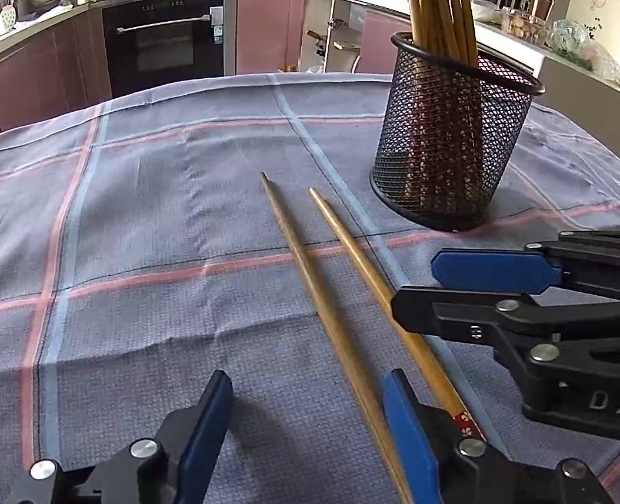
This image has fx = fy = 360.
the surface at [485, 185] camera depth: 7 in
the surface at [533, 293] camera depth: 5 in
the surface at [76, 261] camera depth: 6 in
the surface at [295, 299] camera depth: 6 in
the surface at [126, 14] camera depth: 63 in
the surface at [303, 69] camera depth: 77 in
